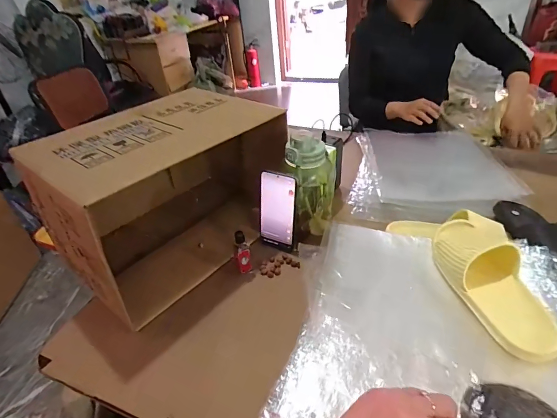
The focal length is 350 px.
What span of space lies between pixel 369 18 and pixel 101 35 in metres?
2.051

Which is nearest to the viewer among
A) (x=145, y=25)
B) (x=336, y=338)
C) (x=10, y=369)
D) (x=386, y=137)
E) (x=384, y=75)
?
(x=336, y=338)

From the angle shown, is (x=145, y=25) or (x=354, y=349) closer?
(x=354, y=349)

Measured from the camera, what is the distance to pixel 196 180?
2.861 ft

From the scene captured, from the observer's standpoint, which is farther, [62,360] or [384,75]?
[384,75]

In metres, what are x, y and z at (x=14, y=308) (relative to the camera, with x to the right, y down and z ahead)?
(-1.134, 0.426, 1.501)

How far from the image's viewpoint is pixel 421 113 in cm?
101.7

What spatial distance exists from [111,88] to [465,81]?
2.354 meters

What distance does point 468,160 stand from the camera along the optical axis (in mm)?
977

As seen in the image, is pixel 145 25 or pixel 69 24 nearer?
pixel 69 24

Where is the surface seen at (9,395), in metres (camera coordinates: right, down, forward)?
(-0.971, 0.672, 1.258)

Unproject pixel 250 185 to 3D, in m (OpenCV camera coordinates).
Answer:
(-0.064, -0.054, 0.801)

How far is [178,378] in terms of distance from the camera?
1.580 feet

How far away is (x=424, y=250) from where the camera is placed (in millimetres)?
606

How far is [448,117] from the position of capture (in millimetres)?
1139

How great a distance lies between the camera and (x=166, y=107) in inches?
26.97

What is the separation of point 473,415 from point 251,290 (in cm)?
36.8

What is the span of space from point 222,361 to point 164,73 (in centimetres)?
252.8

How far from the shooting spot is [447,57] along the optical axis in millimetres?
1144

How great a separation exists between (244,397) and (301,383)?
0.502ft

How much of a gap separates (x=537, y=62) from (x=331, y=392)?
102.08 inches

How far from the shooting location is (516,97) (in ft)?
3.474

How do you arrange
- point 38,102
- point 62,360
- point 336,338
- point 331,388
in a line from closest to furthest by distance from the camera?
point 331,388 → point 336,338 → point 62,360 → point 38,102
